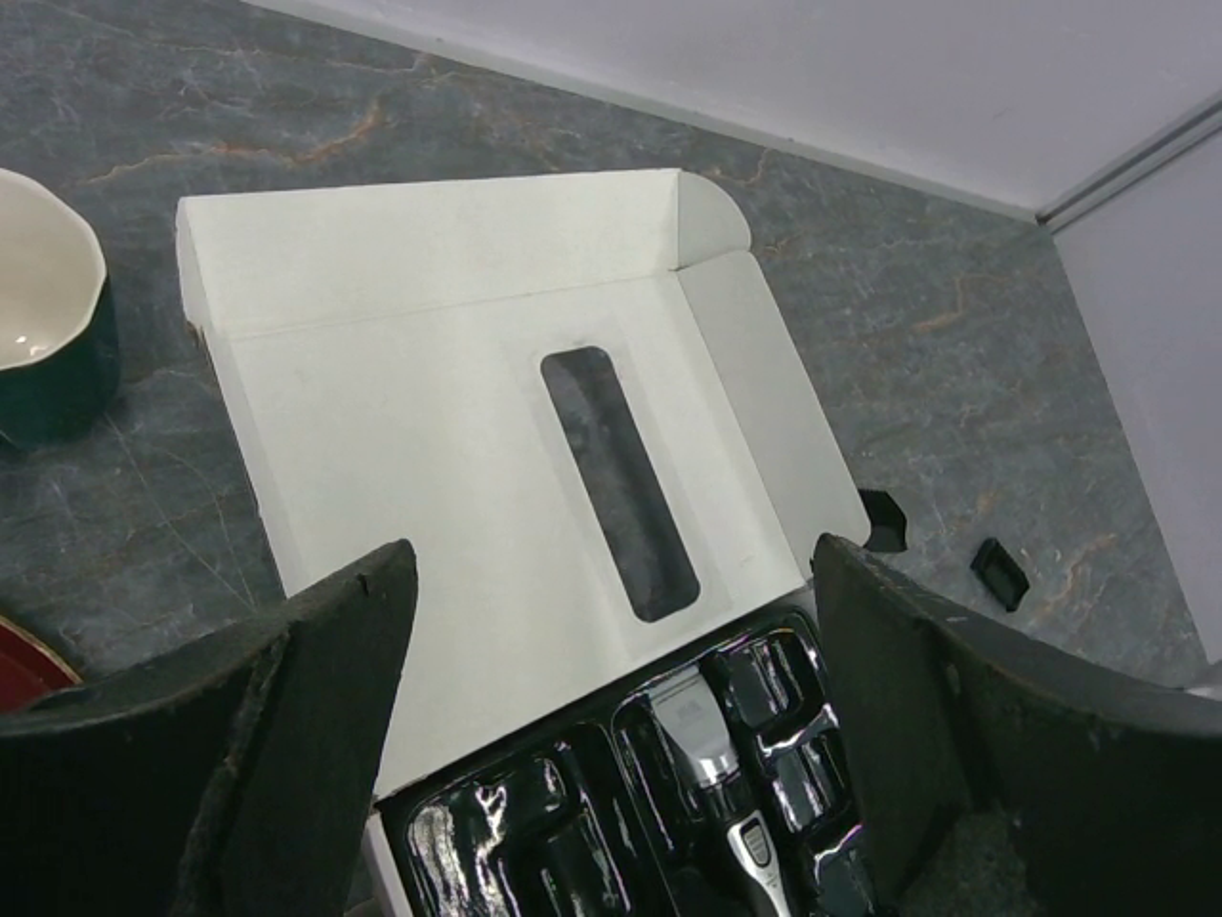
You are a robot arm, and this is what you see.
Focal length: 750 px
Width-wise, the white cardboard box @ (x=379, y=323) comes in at 28.2 centimeters.
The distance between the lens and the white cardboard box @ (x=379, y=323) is 36.3 centimeters.
